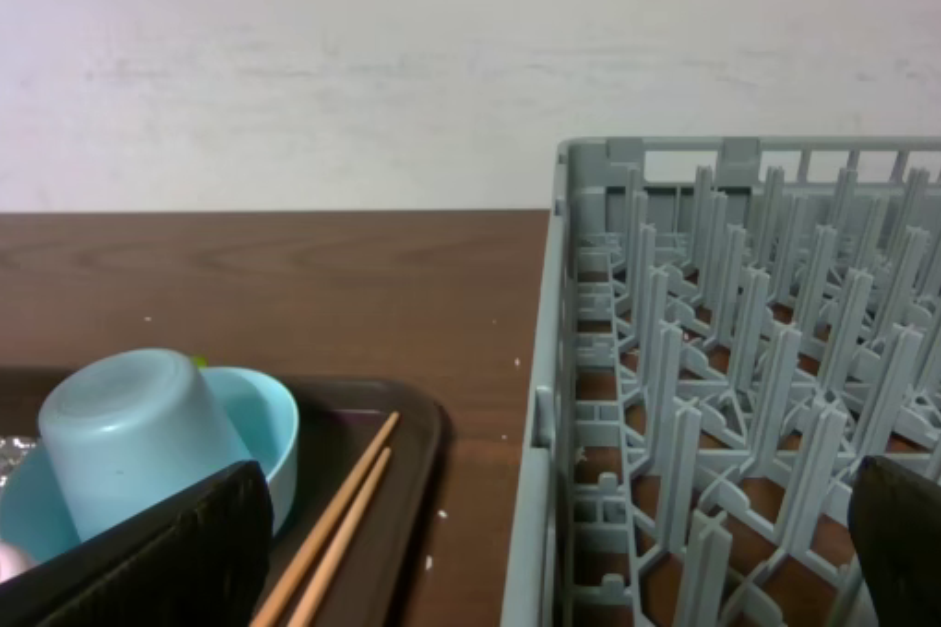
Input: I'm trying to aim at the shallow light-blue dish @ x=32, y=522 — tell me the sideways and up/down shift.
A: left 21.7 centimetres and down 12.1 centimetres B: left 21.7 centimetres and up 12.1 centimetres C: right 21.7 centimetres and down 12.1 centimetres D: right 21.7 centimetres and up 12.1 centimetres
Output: A
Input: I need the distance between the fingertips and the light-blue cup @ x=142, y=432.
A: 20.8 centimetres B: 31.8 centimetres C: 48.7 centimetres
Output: A
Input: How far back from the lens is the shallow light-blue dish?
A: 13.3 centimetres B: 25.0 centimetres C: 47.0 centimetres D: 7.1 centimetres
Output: B
